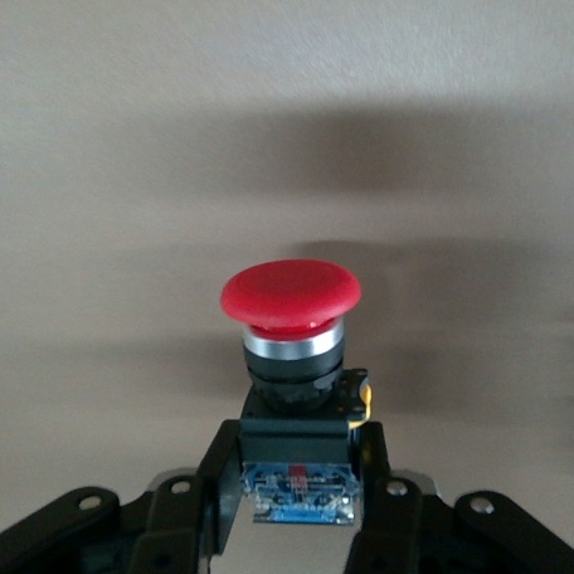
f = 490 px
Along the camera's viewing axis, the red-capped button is 13.9 cm out.
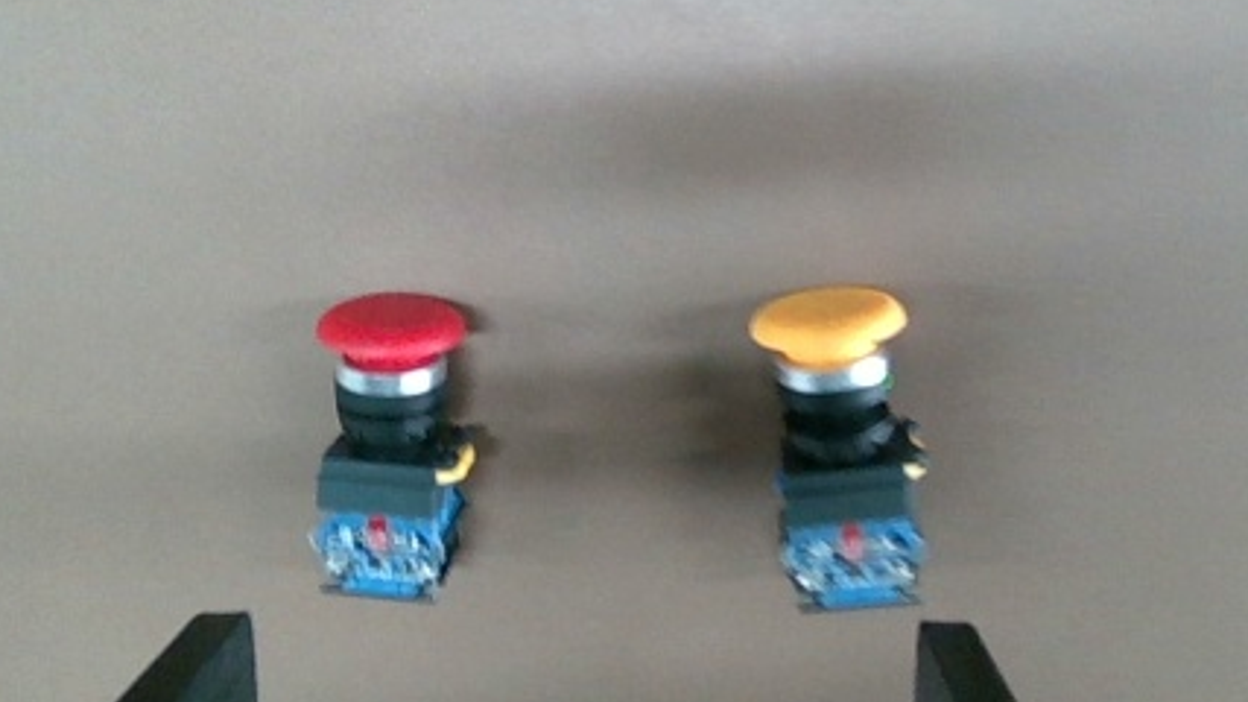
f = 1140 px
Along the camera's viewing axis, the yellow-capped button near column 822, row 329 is 28.5 cm out.
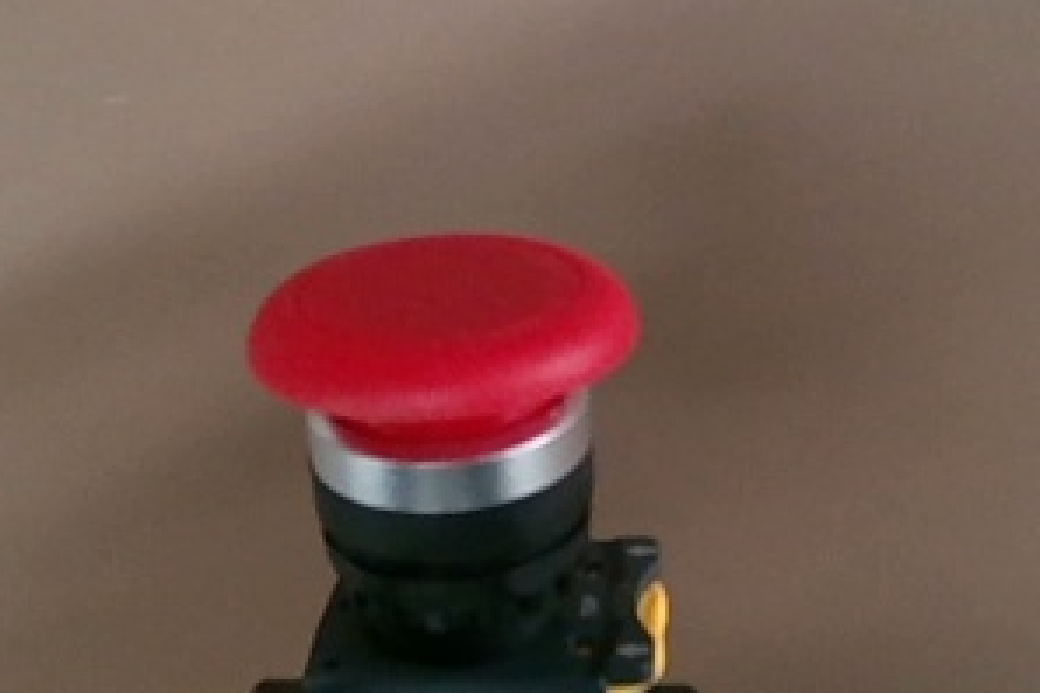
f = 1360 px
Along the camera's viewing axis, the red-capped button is 13.8 cm out.
